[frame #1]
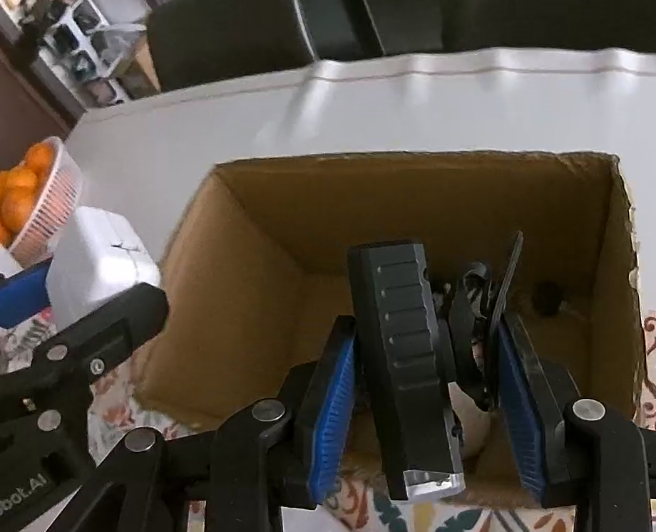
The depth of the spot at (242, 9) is 22.5 in.
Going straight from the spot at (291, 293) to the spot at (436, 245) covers 5.4 in.
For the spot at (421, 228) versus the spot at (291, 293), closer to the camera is the spot at (421, 228).
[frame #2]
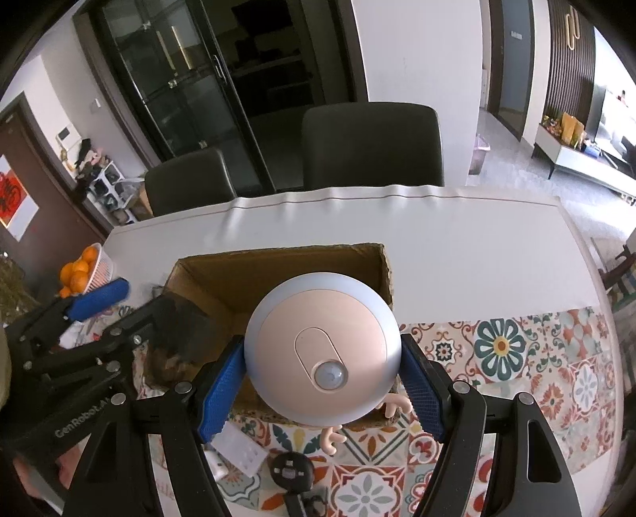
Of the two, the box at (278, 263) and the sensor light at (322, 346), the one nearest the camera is the sensor light.
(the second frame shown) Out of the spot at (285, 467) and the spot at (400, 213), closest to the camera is the spot at (285, 467).
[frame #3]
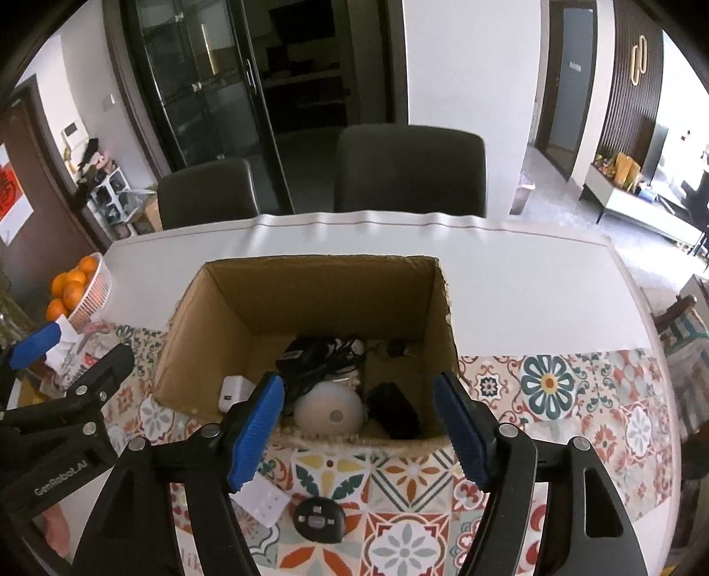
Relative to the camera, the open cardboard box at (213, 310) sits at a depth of 10.6 in.
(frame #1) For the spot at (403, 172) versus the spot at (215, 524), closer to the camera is the spot at (215, 524).
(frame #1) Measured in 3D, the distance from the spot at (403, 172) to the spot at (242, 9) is 20.5 in.
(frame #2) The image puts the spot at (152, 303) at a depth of 4.7 in.
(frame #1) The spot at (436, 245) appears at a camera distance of 10.6 in.
